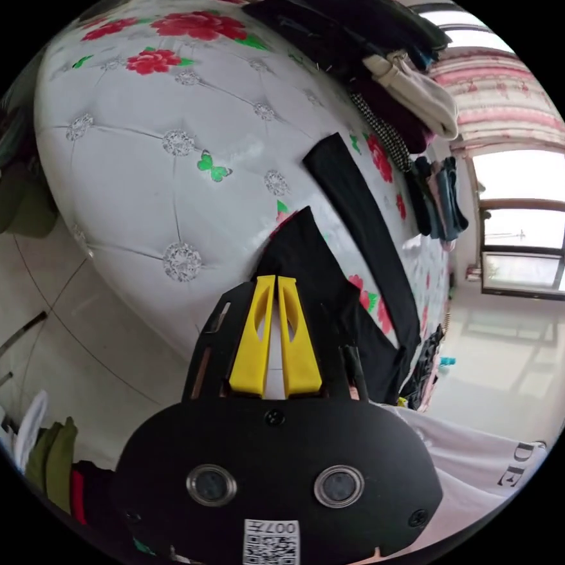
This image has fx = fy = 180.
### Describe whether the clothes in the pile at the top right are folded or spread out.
They look folded and are stacked in a pile.

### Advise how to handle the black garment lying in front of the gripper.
Pinch the fabric gently at an edge and lift it slowly so it doesn't bunch up or drag.

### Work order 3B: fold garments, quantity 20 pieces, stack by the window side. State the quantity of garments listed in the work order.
20 pieces

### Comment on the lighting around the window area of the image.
Bright daylight makes the window panes look washed out and overexposed.

### need distance the tufted floral bed located at (136, 156) to the point located at (360, 233)
Approx. 0.383 metres

